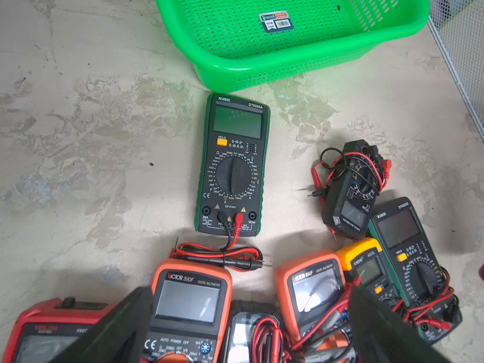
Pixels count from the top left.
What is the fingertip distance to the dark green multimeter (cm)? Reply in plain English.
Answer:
Measured at the fingertips, my distance to the dark green multimeter is 17.1 cm.
